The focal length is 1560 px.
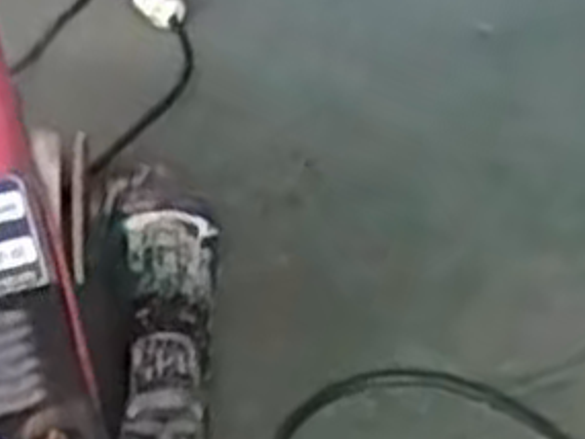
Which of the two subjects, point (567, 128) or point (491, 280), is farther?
point (567, 128)

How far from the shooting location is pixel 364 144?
117.1 centimetres

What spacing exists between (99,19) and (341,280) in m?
0.43

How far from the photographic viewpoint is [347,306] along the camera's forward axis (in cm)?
101.9

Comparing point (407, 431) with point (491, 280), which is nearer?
point (407, 431)

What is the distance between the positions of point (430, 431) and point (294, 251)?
231 mm

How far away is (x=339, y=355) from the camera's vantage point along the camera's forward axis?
956mm

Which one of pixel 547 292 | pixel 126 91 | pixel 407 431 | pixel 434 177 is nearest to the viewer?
pixel 407 431

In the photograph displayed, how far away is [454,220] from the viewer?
109.2 centimetres

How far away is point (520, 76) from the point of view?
124.5 cm

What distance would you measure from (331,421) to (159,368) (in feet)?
0.34

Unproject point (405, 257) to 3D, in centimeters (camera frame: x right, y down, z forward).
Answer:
(7.6, 2.6, 105.5)

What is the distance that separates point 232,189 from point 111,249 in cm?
18.2

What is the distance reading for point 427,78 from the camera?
131.8cm

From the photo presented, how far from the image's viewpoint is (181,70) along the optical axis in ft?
4.31

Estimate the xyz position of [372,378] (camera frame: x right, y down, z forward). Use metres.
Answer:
(0.047, 0.094, 0.920)

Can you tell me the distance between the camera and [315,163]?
45.01 inches

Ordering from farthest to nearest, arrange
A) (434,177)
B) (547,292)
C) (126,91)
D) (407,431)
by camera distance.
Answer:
(126,91), (434,177), (547,292), (407,431)

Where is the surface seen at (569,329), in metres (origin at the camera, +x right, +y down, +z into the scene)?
(0.169, 0.067, 0.957)

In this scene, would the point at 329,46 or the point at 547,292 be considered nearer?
the point at 547,292

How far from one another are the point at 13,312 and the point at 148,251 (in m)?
0.16

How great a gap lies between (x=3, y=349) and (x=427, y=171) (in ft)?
1.36

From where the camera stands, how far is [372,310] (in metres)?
1.01
